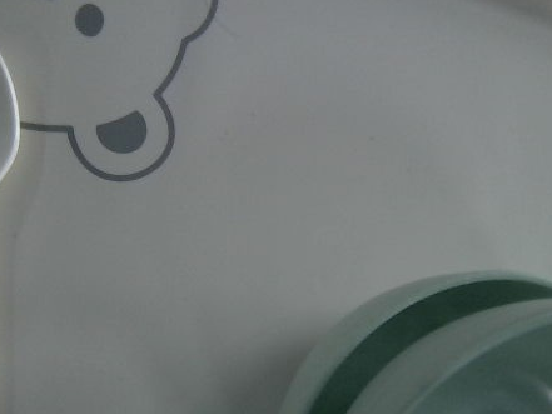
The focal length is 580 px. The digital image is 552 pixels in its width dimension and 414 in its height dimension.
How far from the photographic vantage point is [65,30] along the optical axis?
188 mm

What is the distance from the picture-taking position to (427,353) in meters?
0.169

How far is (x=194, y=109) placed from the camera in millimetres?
200

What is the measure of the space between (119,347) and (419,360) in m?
0.099

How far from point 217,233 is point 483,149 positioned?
0.111 meters

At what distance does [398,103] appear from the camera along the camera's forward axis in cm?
22.1

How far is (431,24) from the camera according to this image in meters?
0.224

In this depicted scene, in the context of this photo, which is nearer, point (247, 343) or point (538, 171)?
point (247, 343)

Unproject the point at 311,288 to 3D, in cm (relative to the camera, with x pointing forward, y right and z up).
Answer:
(21.3, 1.3, -3.0)

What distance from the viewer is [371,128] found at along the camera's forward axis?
218 mm

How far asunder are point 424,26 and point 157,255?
130 mm

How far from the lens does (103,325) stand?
19.3cm

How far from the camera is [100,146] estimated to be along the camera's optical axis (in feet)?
0.629

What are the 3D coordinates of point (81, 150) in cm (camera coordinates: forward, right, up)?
(19.0, -6.3, 1.8)

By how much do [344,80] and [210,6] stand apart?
0.054m

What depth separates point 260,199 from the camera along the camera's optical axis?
0.207 metres

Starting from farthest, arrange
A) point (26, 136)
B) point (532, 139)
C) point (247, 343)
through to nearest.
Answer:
point (532, 139), point (247, 343), point (26, 136)

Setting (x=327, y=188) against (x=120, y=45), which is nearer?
(x=120, y=45)

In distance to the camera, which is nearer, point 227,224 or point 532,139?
point 227,224

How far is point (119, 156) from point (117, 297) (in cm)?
4.7

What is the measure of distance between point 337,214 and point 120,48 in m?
0.094

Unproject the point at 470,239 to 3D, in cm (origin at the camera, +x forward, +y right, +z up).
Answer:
(23.1, 7.7, -1.3)

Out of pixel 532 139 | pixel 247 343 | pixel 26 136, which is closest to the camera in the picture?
pixel 26 136
